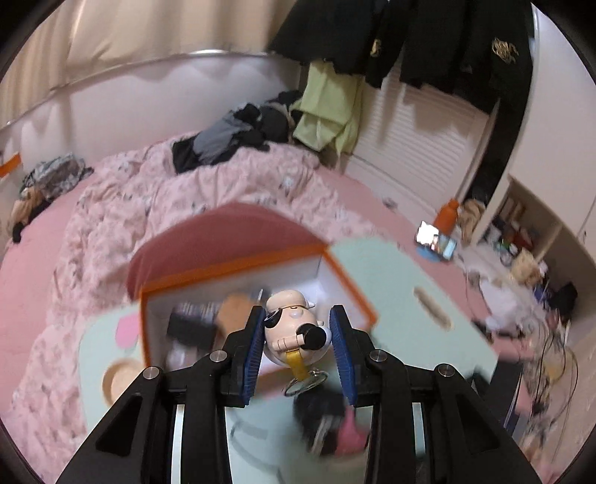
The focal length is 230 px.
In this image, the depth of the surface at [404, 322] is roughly three hundred two millimetres.
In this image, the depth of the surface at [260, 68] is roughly nine hundred seventy-five millimetres.
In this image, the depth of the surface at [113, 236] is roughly four hundred thirty-five millimetres.
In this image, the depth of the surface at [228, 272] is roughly two hundred fifty-four millimetres.
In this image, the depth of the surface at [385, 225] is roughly eight hundred four millimetres.
